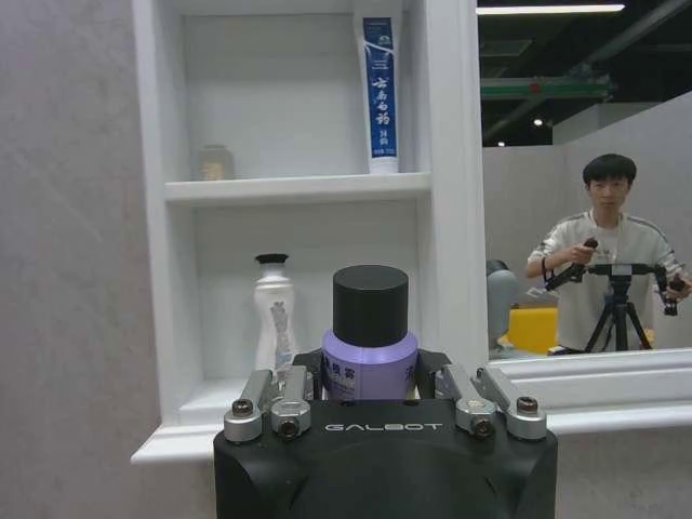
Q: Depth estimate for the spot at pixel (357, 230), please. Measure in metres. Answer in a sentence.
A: In camera coordinates, the spot at pixel (357, 230) has a depth of 0.511 m.
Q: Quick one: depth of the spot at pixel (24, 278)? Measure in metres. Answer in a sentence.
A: Measured from the camera, the spot at pixel (24, 278) is 0.504 m away.
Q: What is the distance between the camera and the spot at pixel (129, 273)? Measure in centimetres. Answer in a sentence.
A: Looking through the camera, the spot at pixel (129, 273) is about 50.7 cm away.
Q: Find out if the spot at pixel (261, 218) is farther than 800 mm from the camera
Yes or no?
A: No
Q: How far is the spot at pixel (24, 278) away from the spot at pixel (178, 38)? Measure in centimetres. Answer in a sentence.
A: The actual distance between the spot at pixel (24, 278) and the spot at pixel (178, 38) is close to 33.5 cm.
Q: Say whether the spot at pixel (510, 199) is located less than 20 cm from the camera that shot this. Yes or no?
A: No
